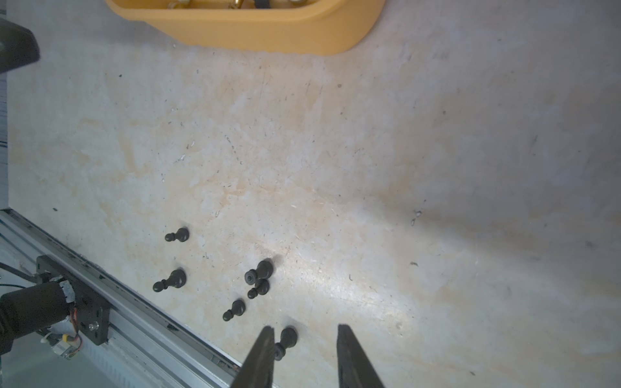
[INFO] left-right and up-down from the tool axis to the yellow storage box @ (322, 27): right by 8 millimeters, up by 117 millimeters
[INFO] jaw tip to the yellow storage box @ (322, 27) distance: 154 millimeters
